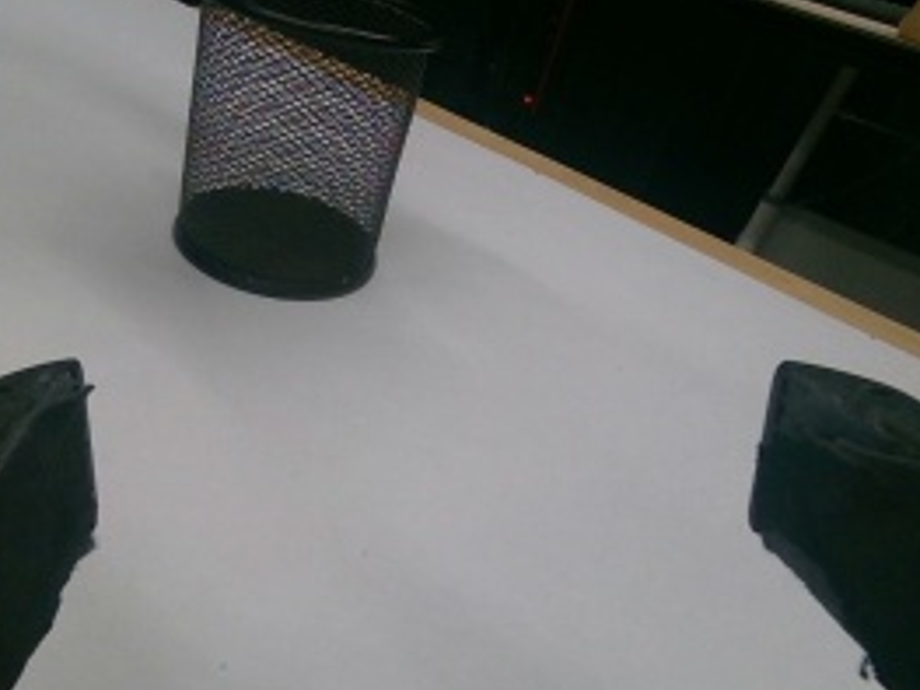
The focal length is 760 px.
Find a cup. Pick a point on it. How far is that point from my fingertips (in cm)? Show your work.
Where the fingertips would meet: at (415, 387), depth ≈ 11.2 cm
Cup: at (302, 134), depth ≈ 25.3 cm
Forward = object depth - fingertip depth = 25.3 - 11.2 = 14.1 cm
Right of the fingertips ≈ -2.6 cm
Down from the fingertips ≈ -7.5 cm
Total distance = √(forward² + right² + down²) = √(14.1² + (-2.6)² + (-7.5)²) = 16.2 cm
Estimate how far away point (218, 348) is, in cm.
25.0
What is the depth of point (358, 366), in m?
0.26
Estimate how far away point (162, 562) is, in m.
0.18
